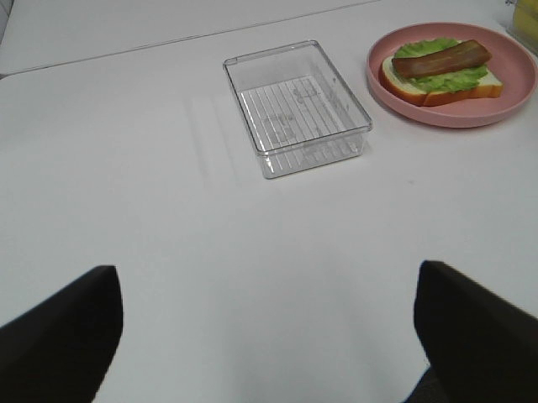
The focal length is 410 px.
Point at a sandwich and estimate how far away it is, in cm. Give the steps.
Location: (441, 70)
Edges: (380, 79), (486, 65)
Size in pixels = √((486 - 380)² + (79 - 65)²) = 107 px
True size ≈ 13.4 cm
Depth = focal length × true size / size in pixels = 410 × 13.4 / 107 = 51.3 cm
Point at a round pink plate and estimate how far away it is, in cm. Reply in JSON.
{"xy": [510, 63], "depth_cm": 55.9}
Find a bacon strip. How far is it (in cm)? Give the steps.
Location: (467, 54)
Edges: (397, 71), (487, 50)
Size in pixels = √((487 - 397)² + (71 - 50)²) = 92 px
True size ≈ 12.3 cm
Depth = focal length × true size / size in pixels = 410 × 12.3 / 92 = 54.8 cm
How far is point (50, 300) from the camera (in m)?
0.095
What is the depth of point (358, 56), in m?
0.624
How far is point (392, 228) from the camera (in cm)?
42.1
